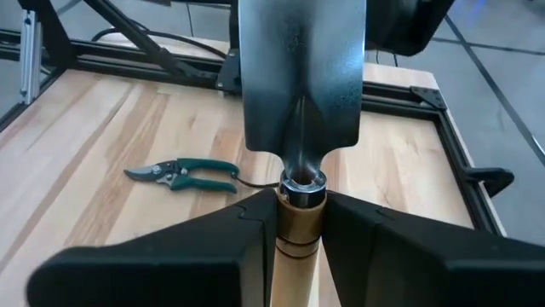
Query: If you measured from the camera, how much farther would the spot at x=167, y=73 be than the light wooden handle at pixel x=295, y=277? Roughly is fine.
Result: 0.42 m
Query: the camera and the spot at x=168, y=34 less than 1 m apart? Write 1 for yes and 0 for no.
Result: 1
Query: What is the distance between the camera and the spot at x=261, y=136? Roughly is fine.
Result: 0.10 m
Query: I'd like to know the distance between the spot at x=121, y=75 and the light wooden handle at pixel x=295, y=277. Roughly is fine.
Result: 0.56 m
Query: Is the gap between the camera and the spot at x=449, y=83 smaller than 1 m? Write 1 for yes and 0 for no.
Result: 0
